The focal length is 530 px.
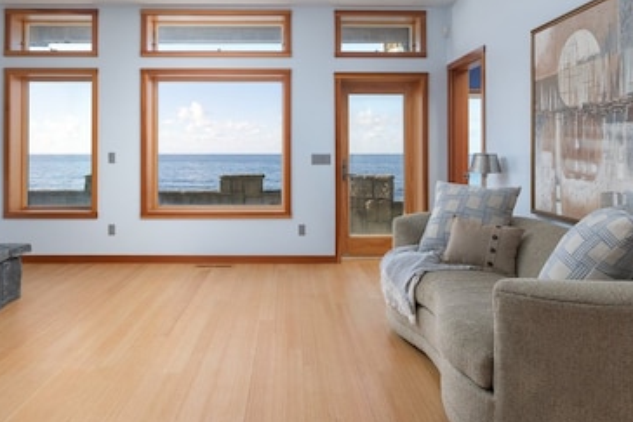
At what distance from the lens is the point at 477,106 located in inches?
216

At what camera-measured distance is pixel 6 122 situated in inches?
211

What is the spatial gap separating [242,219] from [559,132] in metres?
3.31

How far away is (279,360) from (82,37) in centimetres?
433

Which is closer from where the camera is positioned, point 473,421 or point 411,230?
point 473,421

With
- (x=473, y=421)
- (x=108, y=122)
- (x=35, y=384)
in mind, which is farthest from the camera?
(x=108, y=122)

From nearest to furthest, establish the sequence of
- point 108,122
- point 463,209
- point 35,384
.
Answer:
1. point 35,384
2. point 463,209
3. point 108,122

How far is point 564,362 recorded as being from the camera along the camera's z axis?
6.17ft

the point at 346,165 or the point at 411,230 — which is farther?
the point at 346,165

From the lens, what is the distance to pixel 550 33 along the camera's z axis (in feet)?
11.3

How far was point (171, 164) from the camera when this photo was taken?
5.91 metres

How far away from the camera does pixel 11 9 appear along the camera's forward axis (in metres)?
5.23

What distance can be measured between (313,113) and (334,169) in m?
0.65

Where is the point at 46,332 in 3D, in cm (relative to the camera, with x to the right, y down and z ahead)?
(-180, 80, 345)

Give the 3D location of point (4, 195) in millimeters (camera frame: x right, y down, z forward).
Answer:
(-3386, -173, 5460)

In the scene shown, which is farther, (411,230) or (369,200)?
(369,200)

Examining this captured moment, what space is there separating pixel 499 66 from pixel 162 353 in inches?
133

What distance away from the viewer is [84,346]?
322cm

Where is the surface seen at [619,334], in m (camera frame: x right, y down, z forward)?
(0.97, 0.39, 1.84)

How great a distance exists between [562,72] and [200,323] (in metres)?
2.87

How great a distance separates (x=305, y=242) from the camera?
5.81 meters

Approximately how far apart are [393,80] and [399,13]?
2.40 feet

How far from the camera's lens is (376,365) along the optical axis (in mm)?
3078
